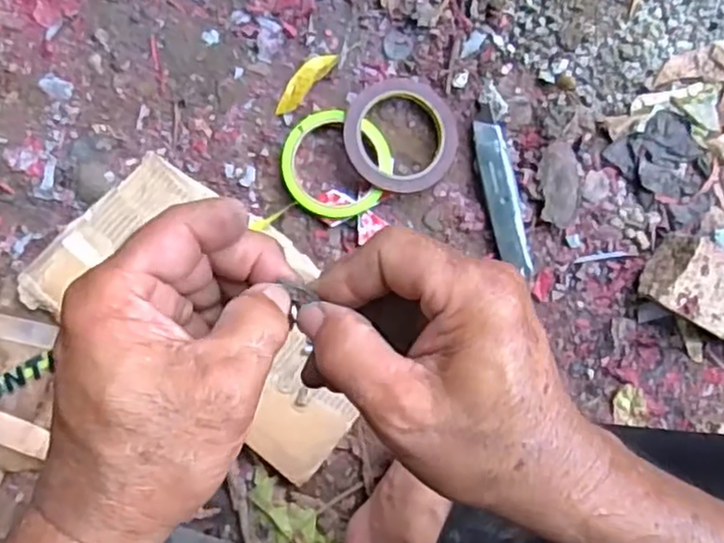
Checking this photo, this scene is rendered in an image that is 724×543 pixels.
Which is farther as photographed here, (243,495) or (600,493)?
(243,495)

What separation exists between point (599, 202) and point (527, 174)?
79 mm

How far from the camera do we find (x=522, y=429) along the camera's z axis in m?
0.23

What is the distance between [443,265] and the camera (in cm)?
23.5

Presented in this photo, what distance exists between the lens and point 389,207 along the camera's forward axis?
2.148 ft

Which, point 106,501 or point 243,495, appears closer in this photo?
point 106,501

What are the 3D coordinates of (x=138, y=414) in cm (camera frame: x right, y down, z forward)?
(-6.8, 4.4, 21.1)

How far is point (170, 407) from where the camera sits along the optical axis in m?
0.21

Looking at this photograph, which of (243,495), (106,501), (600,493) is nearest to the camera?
(106,501)

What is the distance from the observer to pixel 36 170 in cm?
60.8

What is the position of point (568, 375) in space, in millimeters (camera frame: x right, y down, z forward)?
(204, 103, 683)

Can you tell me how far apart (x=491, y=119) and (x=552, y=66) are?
8.3 cm

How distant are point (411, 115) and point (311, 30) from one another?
0.395 ft

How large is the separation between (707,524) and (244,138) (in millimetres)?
504

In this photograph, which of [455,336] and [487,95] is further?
[487,95]

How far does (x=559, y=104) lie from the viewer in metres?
0.67

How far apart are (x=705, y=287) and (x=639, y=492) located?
460mm

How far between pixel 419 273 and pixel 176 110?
456 millimetres

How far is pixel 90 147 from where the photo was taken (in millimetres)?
612

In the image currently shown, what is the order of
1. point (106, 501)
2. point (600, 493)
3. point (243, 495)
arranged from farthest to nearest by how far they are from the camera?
point (243, 495) → point (600, 493) → point (106, 501)

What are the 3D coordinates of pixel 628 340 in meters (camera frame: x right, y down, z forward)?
(0.264, 0.068, 0.687)

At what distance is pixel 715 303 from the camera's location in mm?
645

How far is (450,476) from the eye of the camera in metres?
0.24
